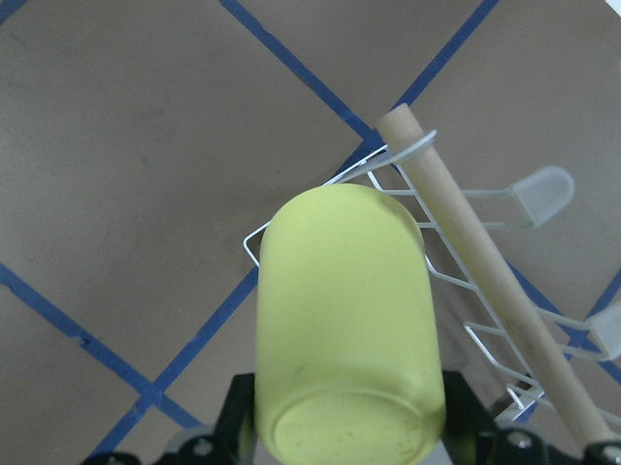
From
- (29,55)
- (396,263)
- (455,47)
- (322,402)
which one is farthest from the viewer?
(455,47)

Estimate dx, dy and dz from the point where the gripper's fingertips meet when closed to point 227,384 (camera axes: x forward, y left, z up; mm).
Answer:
(152, 71, -48)

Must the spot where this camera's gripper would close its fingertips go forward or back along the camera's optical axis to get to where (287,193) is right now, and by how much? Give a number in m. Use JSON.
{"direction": "forward", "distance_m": 0.164}

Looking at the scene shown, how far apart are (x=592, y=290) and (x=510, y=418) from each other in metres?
0.125

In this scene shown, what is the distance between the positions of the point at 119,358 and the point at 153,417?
0.046 metres

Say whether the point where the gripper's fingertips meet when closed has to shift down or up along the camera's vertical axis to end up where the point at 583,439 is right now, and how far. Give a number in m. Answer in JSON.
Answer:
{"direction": "down", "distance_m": 0.021}

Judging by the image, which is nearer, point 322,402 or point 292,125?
point 322,402

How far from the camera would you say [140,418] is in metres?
0.301

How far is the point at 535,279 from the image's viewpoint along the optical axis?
360mm

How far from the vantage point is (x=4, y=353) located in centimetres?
28.6

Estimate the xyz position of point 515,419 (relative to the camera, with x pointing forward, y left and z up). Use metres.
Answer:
(0.352, -0.159, -0.147)

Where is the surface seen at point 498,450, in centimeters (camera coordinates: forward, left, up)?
(10.5, -4.3, -5.1)

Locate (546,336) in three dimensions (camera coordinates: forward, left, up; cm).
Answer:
(16.6, -8.6, -3.8)

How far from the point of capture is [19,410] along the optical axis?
0.287 m

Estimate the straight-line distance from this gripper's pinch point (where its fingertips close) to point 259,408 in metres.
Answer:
0.038

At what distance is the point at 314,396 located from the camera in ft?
0.406

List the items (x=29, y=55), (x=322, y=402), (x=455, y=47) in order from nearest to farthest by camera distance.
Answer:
(x=322, y=402), (x=29, y=55), (x=455, y=47)

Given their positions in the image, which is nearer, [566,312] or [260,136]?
[260,136]

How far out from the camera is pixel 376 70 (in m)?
0.339

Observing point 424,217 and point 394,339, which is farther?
point 424,217

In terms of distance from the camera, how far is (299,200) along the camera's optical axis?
0.173m

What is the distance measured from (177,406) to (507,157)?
309mm

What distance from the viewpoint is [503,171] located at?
0.357 meters

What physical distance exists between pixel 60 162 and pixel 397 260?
0.812 feet

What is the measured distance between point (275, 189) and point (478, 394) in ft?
0.728

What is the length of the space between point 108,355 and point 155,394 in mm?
41

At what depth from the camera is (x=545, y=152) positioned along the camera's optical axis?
14.35 inches
